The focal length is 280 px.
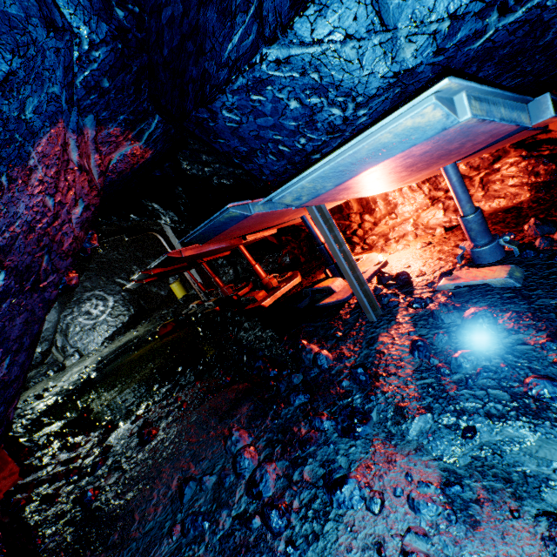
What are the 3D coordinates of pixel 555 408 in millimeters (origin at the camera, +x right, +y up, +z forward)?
(1864, -875, 1873)

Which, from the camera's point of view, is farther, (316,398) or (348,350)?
(348,350)

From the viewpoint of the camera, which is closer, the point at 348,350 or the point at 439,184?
the point at 348,350

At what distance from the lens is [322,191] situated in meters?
2.54

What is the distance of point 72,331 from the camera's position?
14305 mm

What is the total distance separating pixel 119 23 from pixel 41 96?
30.9 inches

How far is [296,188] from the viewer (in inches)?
97.4

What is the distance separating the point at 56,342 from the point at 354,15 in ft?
58.6

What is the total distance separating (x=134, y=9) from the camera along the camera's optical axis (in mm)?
1815

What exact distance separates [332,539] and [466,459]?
1041 millimetres

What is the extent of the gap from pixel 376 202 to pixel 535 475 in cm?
584

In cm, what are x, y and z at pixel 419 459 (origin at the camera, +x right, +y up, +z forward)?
(102, -131, 201)

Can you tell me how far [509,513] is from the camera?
5.06ft

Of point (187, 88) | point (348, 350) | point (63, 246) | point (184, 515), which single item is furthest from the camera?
point (348, 350)

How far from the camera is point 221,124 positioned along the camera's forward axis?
1887mm

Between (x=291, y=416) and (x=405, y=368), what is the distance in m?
1.30

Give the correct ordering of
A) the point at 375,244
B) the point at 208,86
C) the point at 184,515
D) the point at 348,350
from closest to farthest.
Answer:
the point at 208,86 → the point at 184,515 → the point at 348,350 → the point at 375,244

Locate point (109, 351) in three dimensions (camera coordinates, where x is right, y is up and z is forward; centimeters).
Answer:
(-749, -321, 1232)

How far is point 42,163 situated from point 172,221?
201 inches

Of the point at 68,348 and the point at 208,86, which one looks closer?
the point at 208,86

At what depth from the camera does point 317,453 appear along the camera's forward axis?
2443mm

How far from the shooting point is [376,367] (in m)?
2.99

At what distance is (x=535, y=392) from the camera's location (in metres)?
1.95
